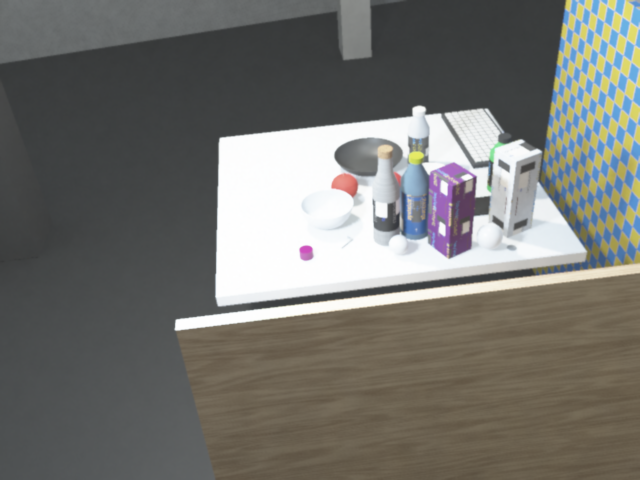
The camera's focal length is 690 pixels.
Determine the additional camera distance of the bowl seen at <364, 155> over the box seen at <514, 187>. In m, please. Roughly is fine. Answer in JSON.
Answer:
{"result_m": 0.4}
Estimate the distance from the camera to the bottle seen at <419, 134>. In m, please. Roughly is fine. Answer in JSON.
Answer:
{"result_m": 1.7}
Which is nearer to the camera, would you say: the point at <131, 380> or the point at <630, 243>? Answer in JSON.
Answer:
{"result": "point at <630, 243>"}
